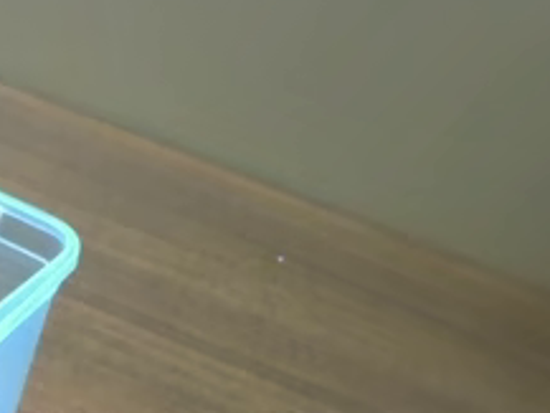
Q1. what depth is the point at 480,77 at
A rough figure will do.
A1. about 584mm

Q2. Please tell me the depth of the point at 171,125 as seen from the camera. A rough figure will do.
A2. about 651mm

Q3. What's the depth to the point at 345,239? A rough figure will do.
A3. about 601mm

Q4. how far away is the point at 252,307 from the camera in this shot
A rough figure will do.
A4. about 483mm

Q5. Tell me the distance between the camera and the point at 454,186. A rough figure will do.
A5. about 620mm

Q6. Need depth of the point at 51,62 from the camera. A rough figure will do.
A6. about 651mm

